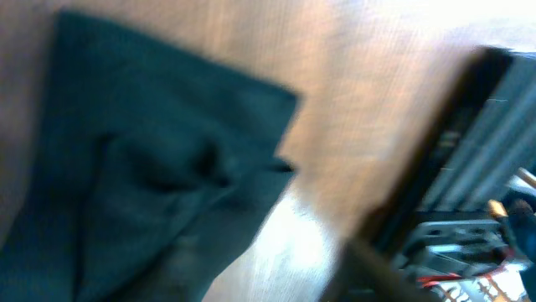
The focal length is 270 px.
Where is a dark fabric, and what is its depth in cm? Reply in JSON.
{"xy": [161, 176], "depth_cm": 14.8}
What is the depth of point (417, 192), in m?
0.179
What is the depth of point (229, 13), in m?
0.108
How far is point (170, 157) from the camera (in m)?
0.143
